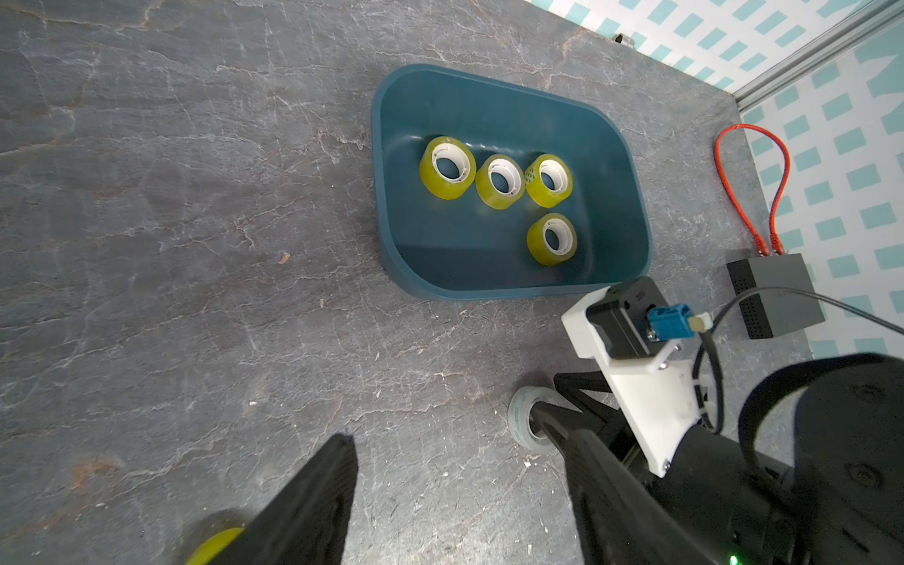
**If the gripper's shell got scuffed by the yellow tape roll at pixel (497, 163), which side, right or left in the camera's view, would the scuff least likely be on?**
Left

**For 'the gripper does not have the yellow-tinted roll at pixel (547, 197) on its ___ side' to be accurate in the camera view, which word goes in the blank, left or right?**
Left

